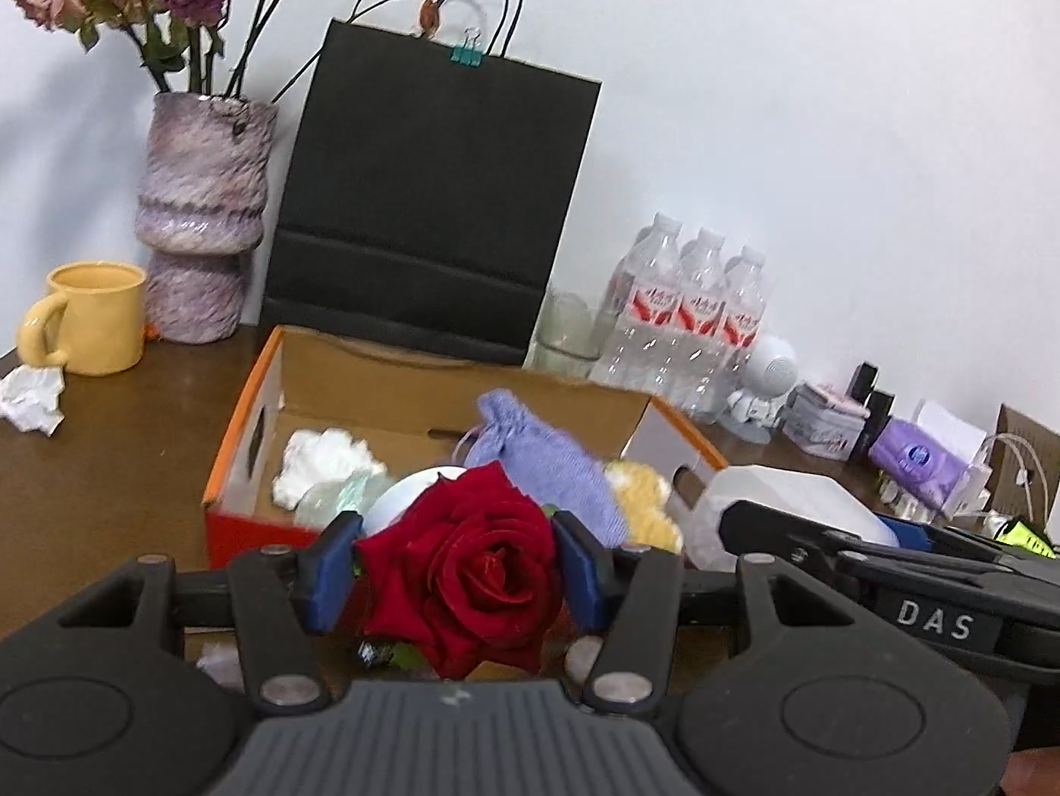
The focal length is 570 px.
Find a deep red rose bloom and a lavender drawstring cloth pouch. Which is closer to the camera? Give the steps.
Deep red rose bloom: pixel (465, 577), depth ≈ 12.4 cm
Lavender drawstring cloth pouch: pixel (540, 460), depth ≈ 35.8 cm
Depths: 12.4 < 35.8
Closer to the camera: deep red rose bloom
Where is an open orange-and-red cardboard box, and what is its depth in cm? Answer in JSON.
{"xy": [241, 442], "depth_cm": 28.0}
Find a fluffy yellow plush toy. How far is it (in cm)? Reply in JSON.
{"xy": [643, 495], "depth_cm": 34.6}
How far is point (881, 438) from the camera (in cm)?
58.7
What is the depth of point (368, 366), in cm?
43.9
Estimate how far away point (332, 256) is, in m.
0.49
